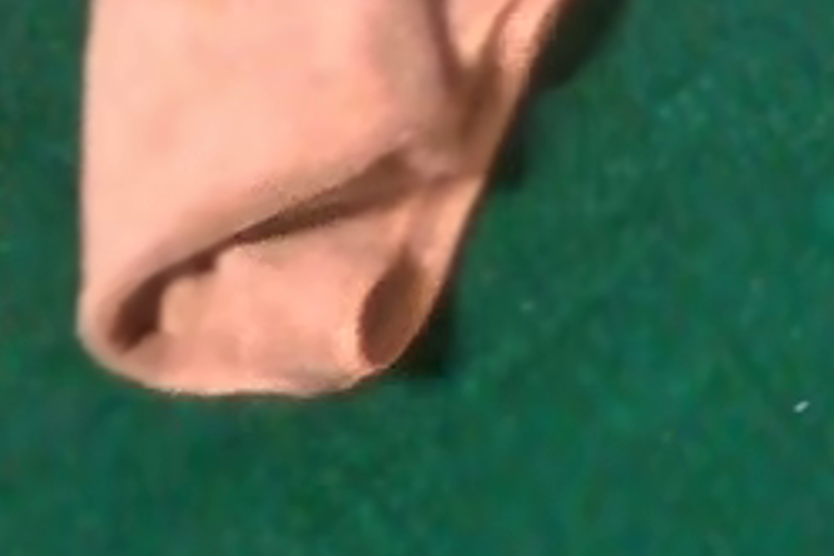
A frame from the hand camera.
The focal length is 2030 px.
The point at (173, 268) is 1 inch above the tabletop.
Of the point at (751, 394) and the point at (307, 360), the point at (307, 360) is higher.
